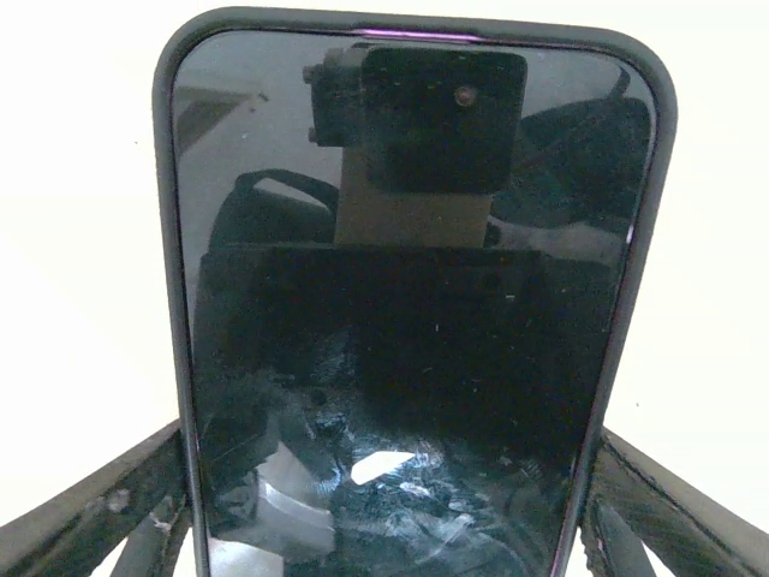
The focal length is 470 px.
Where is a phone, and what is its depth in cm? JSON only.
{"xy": [410, 203], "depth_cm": 7.1}
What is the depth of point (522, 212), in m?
0.071
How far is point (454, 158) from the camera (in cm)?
6.9
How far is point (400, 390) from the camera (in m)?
0.080
